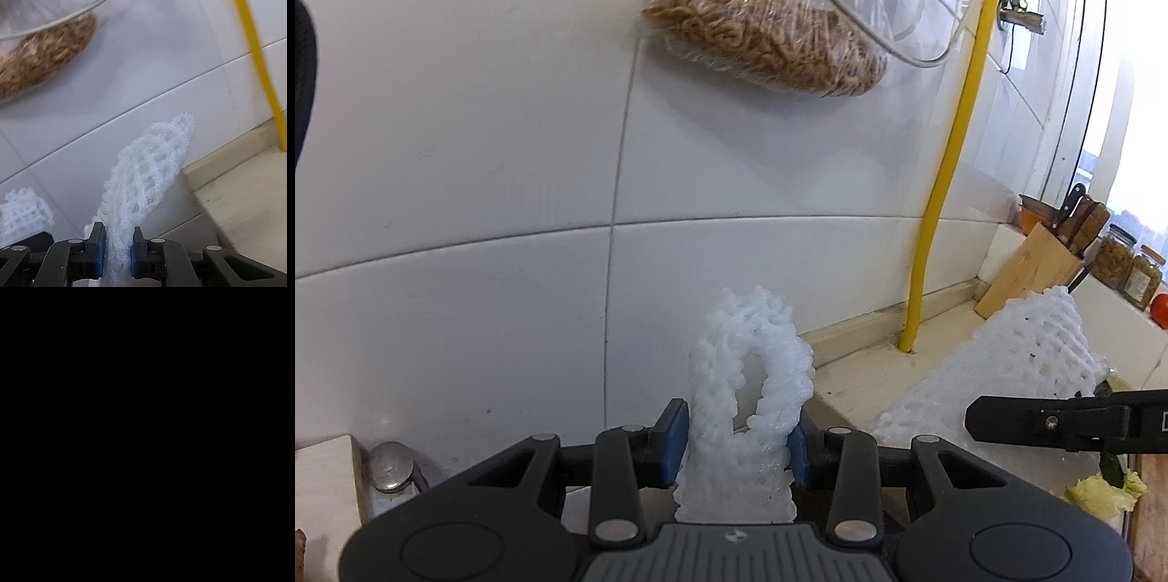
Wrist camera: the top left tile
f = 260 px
> From this vantage point, how far off is the beige counter at [275, 213] in cm? Roughly is fine.
32 centimetres.
> Estimate the distance from the camera to pixel [261, 241]. Give it in cm. Roughly is fine.
30 centimetres.
> Estimate depth: pixel [116, 131]. Give it in cm. Roughly is fine.
37 centimetres.
> Given pixel [82, 79] and pixel [251, 161], return the one closer to the camera.
Pixel [82, 79].
> From the camera's point of view, how much farther is pixel [60, 81] than pixel [39, 35] in cm? Roughly is fine.
6 centimetres.
> Guess how far pixel [92, 106] is from the lens. Give it in cm. Roughly is fine.
34 centimetres.
